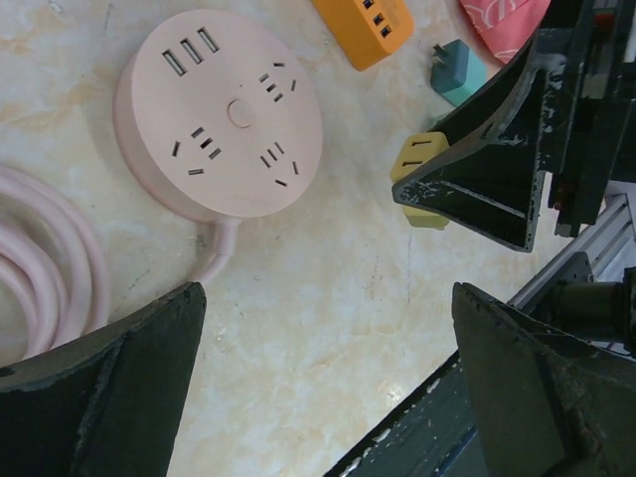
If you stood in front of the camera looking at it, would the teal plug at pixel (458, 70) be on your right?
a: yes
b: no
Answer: b: no
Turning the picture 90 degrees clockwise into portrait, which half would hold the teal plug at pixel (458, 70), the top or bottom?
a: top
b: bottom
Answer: b: bottom
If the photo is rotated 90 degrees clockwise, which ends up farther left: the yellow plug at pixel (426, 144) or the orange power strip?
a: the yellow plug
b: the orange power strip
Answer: a: the yellow plug
